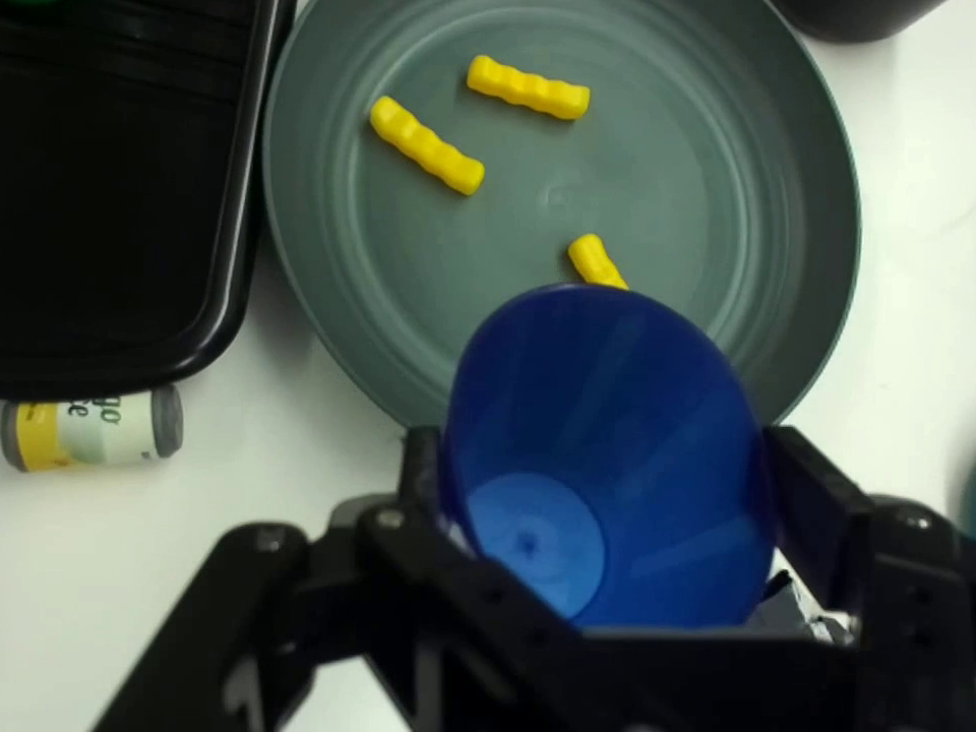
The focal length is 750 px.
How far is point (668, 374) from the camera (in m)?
0.175
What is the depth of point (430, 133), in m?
0.305
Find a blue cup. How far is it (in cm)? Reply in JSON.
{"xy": [603, 486], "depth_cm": 19.6}
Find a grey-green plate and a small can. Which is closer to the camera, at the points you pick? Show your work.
Grey-green plate: at (698, 169), depth: about 34.4 cm
Small can: at (111, 430), depth: about 25.1 cm
Comparison: 25.1 < 34.4
Answer: small can
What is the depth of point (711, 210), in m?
0.342
